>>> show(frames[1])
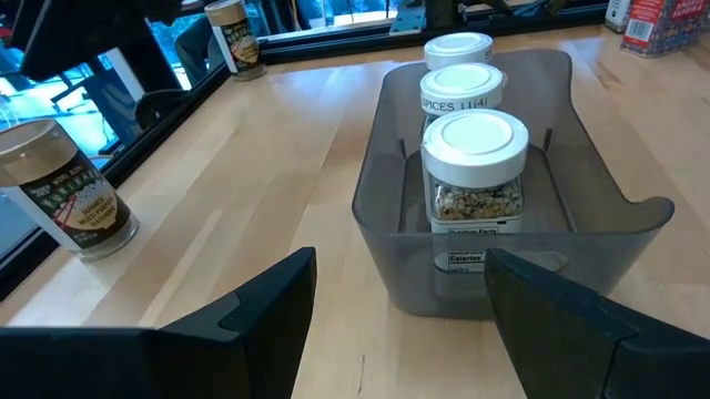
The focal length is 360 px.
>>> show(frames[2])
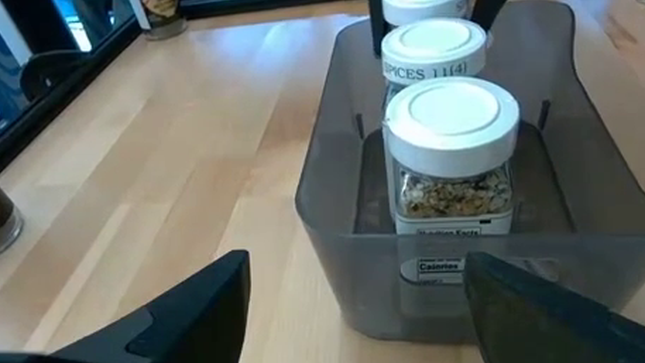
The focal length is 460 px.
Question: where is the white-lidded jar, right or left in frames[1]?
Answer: right

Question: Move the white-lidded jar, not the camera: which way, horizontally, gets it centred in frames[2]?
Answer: left

